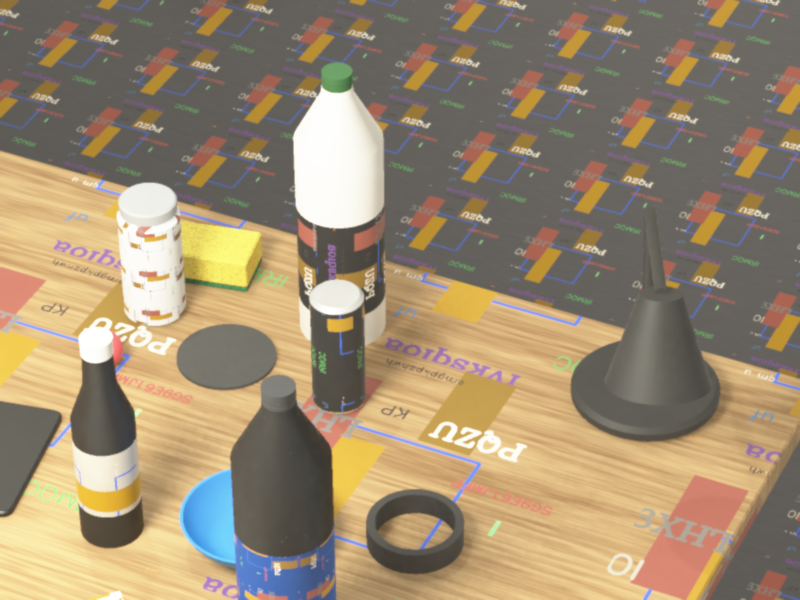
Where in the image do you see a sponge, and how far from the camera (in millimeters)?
(220,256), 3186 millimeters

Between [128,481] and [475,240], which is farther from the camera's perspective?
[475,240]

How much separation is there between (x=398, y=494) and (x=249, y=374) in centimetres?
25.4

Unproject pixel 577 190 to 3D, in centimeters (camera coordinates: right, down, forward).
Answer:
(27.3, -16.9, 473.7)

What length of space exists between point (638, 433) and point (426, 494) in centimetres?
23.0

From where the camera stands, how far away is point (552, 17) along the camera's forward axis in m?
5.12

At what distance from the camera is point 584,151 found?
15.806 feet

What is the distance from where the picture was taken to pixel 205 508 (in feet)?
9.55

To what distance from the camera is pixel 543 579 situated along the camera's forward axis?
112.48 inches

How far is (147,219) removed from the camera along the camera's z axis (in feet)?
10.06

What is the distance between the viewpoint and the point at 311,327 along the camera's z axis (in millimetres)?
2994

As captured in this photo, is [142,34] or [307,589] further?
[142,34]

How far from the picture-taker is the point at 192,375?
3.09 metres

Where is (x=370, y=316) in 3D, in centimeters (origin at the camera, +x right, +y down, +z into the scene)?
(-3.0, 1.7, 311.1)

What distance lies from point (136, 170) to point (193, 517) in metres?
1.95

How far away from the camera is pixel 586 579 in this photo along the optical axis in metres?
2.86

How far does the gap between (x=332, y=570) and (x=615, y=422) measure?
1.373 feet

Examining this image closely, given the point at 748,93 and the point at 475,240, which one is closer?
the point at 475,240
